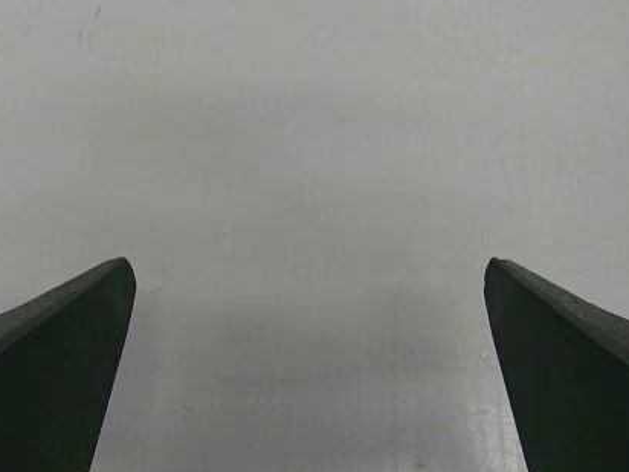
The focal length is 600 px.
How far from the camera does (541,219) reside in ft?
0.666

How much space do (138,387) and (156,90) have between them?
0.107 meters

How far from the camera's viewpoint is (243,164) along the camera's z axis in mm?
212

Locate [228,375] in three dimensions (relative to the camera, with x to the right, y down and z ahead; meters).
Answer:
(-0.028, 0.043, 0.189)

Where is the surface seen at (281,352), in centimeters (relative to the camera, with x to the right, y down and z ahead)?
(-1.1, 3.7, 19.1)

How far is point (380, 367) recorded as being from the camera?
0.620 ft

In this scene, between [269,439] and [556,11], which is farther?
[556,11]

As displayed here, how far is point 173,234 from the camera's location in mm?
204

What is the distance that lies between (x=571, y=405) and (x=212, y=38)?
0.606ft

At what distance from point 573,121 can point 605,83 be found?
0.021 m

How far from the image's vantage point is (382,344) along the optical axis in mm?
191

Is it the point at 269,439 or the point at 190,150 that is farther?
the point at 190,150

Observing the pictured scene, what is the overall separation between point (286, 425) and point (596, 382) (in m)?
0.110

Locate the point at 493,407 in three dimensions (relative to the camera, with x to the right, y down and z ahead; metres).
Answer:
(0.054, 0.052, 0.184)

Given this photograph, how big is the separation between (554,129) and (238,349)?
13.4 centimetres

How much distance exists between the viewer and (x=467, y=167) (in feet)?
0.689

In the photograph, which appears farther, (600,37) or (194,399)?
(600,37)

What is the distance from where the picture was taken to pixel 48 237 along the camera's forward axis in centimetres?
20.5

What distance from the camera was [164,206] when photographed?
0.208 meters

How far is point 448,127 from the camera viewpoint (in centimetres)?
21.5

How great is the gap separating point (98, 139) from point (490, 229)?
0.143 metres
